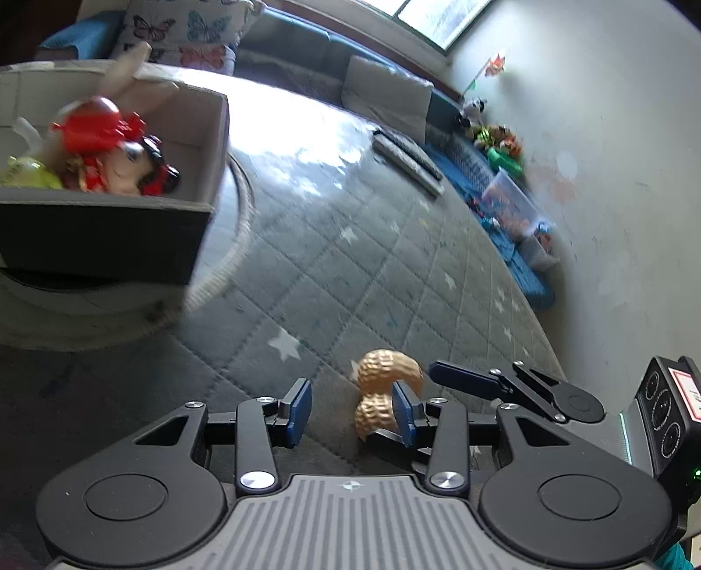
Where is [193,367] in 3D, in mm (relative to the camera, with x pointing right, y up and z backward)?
(-95, -35, -174)

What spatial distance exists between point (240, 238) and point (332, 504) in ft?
0.770

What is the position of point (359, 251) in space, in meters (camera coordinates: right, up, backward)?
(0.006, 0.056, -0.323)

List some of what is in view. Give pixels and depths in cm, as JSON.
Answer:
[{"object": "peanut toy", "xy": [381, 395], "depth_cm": 20.0}]

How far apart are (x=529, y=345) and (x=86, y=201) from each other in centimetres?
50.8

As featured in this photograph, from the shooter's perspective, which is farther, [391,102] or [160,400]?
[391,102]

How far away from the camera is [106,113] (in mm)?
145

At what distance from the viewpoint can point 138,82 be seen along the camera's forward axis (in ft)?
0.633

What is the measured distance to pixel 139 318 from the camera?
16.9 cm

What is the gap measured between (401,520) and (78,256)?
20.6 cm

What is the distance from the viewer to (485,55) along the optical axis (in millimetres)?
1937

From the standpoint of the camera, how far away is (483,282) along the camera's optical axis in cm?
44.3

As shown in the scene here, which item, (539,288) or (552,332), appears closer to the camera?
(539,288)

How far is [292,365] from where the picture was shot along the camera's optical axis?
0.696ft

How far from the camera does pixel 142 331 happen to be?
0.543 ft

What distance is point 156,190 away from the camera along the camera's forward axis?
18.3 centimetres

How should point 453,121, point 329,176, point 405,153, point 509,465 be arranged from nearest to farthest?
point 509,465 < point 329,176 < point 405,153 < point 453,121

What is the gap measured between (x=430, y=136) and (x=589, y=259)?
134.2 centimetres
